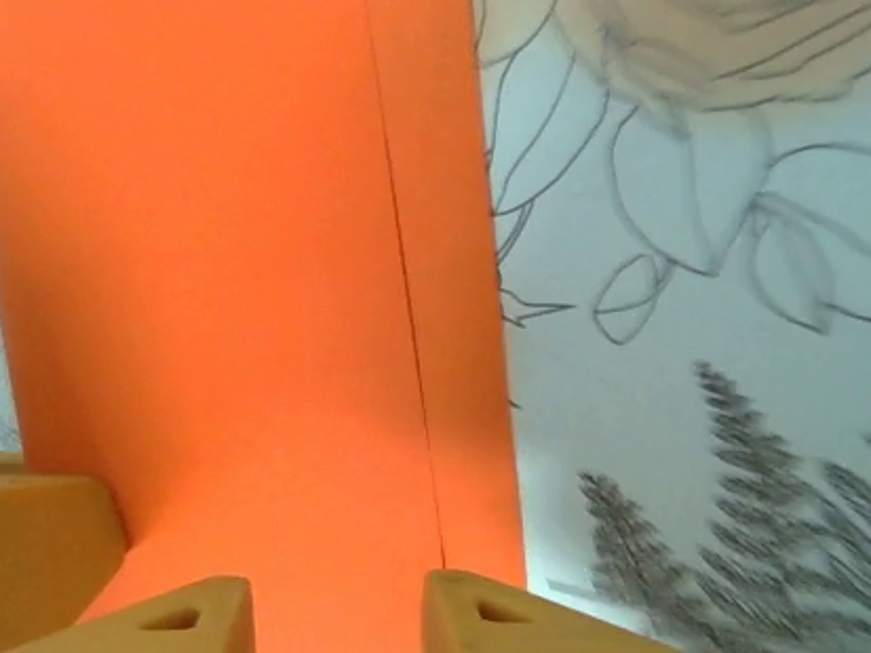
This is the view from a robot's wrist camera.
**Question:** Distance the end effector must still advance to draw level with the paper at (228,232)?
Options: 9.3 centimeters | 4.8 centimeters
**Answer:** 4.8 centimeters

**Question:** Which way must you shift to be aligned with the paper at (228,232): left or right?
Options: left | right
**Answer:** left

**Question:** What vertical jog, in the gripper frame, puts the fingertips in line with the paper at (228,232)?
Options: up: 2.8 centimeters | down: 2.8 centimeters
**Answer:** up: 2.8 centimeters

